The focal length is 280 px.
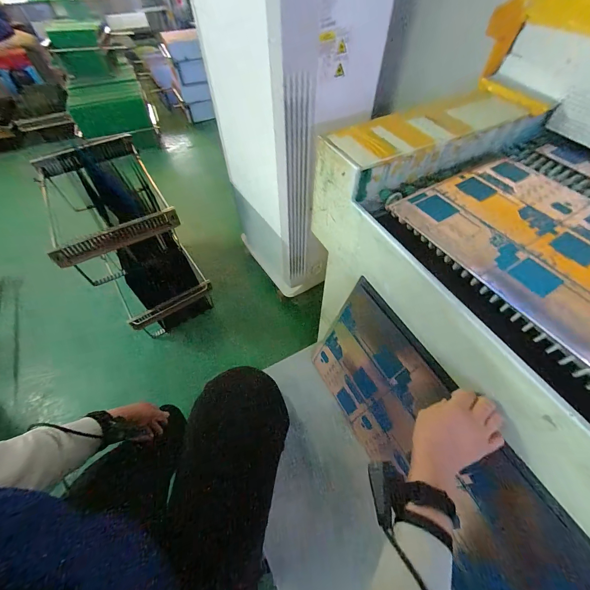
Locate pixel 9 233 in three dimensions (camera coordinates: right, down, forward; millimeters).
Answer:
(-1932, -415, 1892)

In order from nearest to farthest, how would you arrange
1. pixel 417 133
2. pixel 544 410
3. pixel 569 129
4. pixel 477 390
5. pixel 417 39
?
pixel 544 410 < pixel 477 390 < pixel 417 133 < pixel 569 129 < pixel 417 39

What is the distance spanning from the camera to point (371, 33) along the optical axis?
1.094 metres

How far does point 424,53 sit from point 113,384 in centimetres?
230.8

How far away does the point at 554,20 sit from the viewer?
0.635 m

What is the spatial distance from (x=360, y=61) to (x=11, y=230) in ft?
7.862

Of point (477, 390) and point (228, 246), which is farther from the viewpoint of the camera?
point (228, 246)

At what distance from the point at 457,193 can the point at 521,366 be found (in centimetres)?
36.9

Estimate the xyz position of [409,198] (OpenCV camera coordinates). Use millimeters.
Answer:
(233, -197, 571)

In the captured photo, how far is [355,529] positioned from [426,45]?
1673 mm

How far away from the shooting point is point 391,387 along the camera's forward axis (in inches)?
24.41

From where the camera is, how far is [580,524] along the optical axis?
390mm

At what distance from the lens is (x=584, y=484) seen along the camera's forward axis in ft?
1.195

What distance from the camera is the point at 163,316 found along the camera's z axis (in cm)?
135.3

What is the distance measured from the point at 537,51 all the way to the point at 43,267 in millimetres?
2579

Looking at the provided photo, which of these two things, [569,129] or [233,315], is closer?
[569,129]

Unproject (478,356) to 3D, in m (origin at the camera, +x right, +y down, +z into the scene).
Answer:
(0.293, 0.099, 0.448)

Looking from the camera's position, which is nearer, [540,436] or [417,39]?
[540,436]

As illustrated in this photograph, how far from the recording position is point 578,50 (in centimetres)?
61.7

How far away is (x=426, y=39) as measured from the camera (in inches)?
43.69

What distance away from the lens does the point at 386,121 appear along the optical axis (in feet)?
2.029

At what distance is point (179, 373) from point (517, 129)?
1.920m

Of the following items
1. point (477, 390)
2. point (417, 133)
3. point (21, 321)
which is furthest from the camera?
point (21, 321)
